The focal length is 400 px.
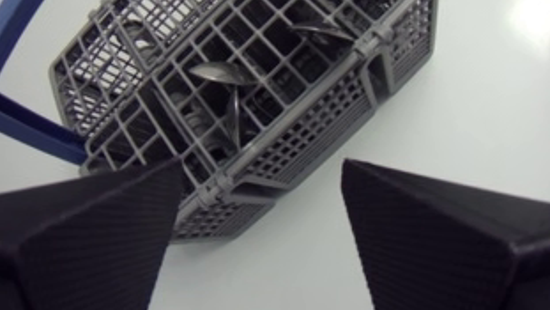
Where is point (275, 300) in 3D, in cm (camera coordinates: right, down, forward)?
(0.1, 11.1, 29.1)

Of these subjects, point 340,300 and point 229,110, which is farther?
point 340,300

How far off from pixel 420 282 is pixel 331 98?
0.146 metres

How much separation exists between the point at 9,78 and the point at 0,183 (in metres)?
0.140

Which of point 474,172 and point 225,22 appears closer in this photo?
point 225,22

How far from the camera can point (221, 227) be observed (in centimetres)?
27.0

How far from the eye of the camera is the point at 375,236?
0.301 ft

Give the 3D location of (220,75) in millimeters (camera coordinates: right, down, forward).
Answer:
(-24, -34, 170)

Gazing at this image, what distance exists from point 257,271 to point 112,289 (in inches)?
9.32

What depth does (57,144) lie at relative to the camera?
19.5 centimetres

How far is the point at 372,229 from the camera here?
0.304 feet

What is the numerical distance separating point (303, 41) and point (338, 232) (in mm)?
153

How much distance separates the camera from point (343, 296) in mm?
276

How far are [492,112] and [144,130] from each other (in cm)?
23.2

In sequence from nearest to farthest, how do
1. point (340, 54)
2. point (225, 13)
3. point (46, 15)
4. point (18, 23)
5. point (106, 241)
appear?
1. point (106, 241)
2. point (18, 23)
3. point (340, 54)
4. point (225, 13)
5. point (46, 15)

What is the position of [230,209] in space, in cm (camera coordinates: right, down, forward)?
(-2.7, 3.5, 25.0)

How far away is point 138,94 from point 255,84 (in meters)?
0.069

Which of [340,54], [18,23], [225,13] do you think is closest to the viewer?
[18,23]

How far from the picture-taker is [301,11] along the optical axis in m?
0.191

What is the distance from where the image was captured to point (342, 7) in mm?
180

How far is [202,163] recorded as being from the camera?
0.199 meters

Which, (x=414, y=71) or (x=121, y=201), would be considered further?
(x=414, y=71)

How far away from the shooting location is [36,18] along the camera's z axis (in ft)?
1.460
